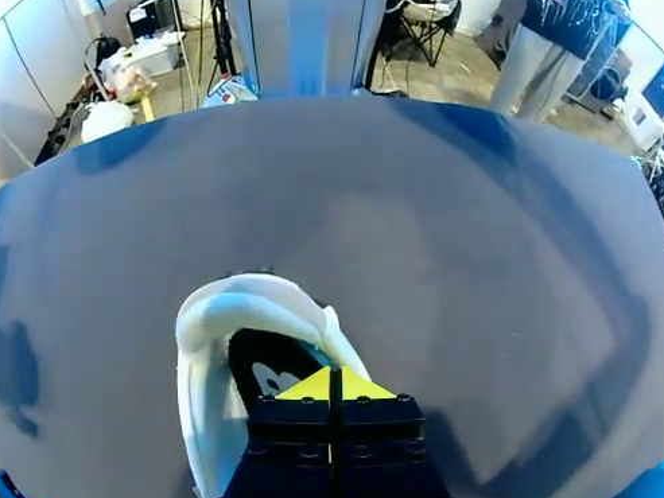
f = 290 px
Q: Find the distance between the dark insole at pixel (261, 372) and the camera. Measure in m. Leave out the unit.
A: 0.104
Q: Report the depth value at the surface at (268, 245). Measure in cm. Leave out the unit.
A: 21.7
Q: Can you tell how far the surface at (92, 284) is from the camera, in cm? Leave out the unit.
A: 19.2
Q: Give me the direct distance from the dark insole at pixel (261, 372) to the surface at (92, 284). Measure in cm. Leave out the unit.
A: 21.3
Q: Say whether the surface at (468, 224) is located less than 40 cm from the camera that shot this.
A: yes
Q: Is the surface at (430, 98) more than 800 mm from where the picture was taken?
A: yes
